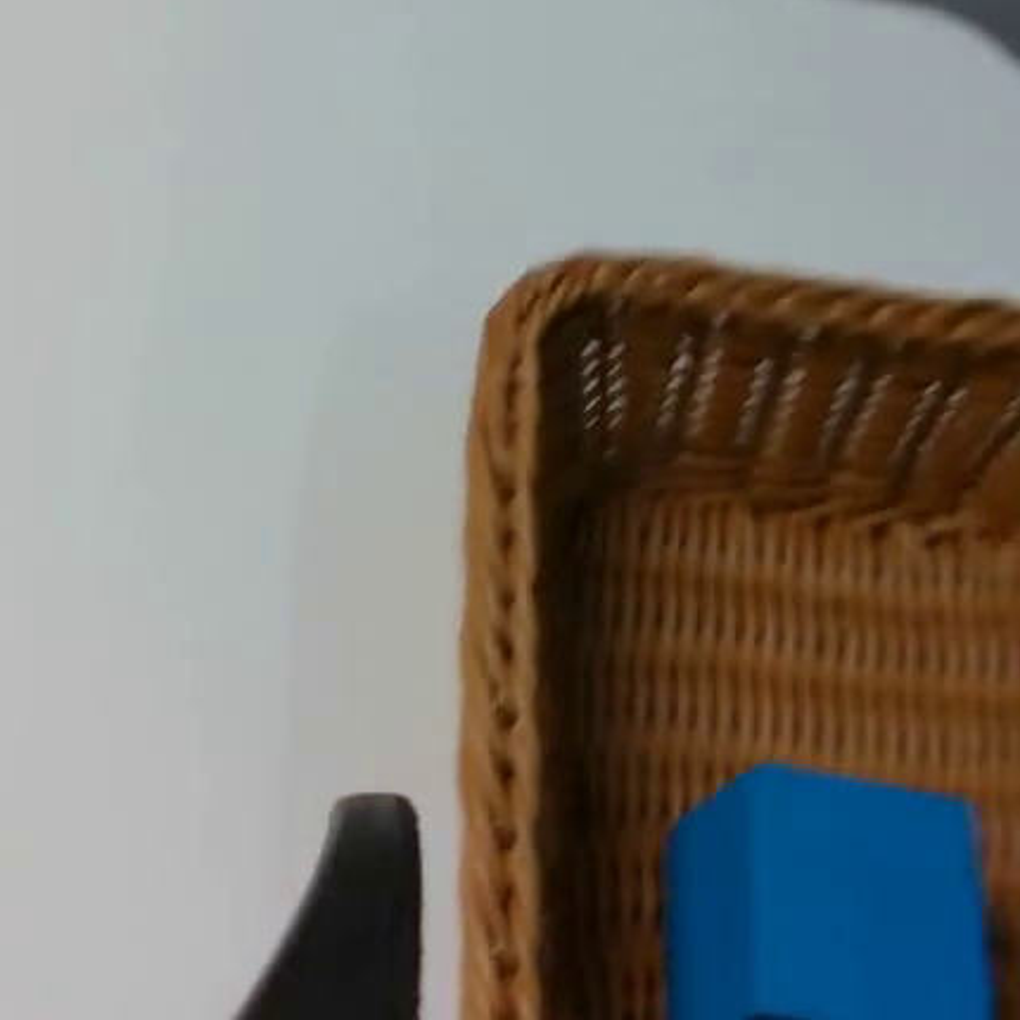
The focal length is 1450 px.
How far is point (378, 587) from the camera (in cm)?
41.7
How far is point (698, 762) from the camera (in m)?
0.390
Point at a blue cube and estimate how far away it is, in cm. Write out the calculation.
Position in the image: (824, 897)
Edges: (665, 891), (985, 891)
Size in pixels = 985 - 665 = 320 px
Physical size ≈ 7.2 cm
Depth = focal length · physical size / size in pixels = 1450 · 7.2 / 320 = 32.6 cm
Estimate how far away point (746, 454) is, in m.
0.415
